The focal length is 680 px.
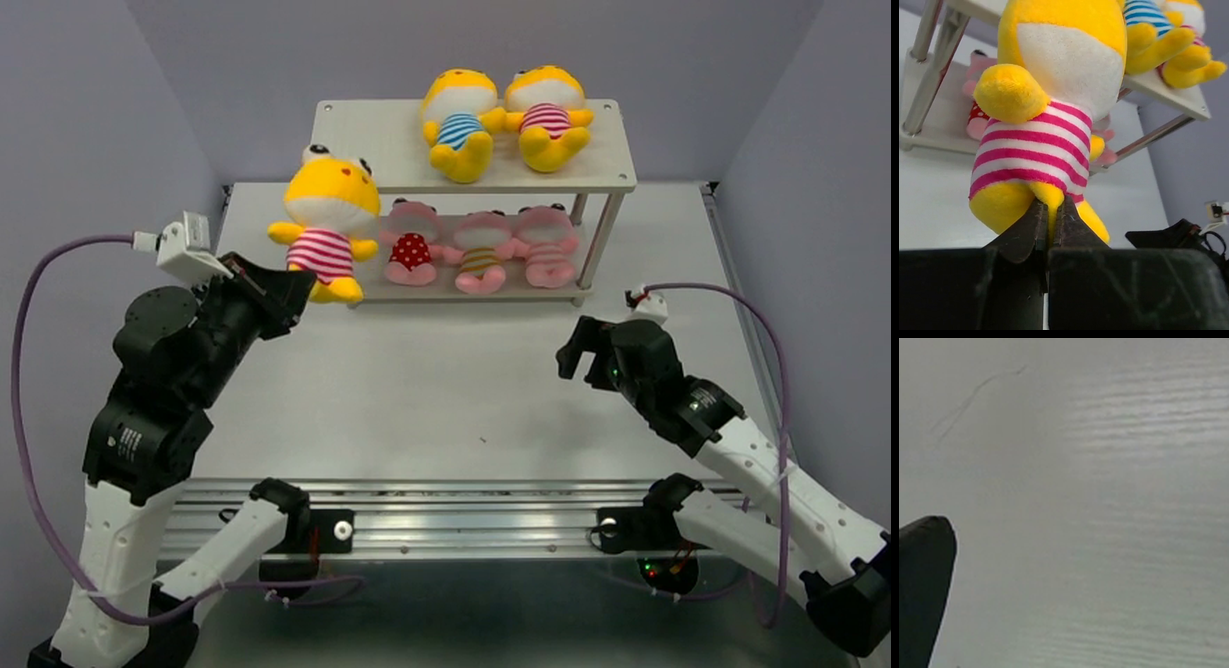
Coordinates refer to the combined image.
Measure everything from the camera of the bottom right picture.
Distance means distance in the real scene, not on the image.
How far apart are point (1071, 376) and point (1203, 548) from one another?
0.10 metres

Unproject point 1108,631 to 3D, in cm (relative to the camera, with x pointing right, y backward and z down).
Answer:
(2.1, -31.8, 5.9)

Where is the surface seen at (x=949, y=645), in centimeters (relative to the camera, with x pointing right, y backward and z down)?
(-5.6, -36.0, 7.0)

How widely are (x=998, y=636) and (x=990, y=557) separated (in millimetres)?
38

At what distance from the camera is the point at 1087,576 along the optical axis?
12.68 inches

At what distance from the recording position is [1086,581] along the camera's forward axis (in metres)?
0.32

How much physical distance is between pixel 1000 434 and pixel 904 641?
8.63 inches

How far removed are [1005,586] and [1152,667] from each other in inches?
3.26

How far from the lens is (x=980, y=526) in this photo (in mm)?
349

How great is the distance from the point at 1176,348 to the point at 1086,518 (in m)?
0.09

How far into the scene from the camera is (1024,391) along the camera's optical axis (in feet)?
1.10

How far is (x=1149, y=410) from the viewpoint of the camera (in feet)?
1.00

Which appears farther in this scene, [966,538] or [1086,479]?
[966,538]

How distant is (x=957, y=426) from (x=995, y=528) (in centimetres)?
5.6

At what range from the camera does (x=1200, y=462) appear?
0.29 metres

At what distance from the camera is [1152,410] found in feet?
1.00

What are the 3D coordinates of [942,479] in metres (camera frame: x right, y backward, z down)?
(-0.061, -0.358, -0.013)

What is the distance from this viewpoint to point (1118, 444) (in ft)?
1.02

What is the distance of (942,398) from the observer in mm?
357
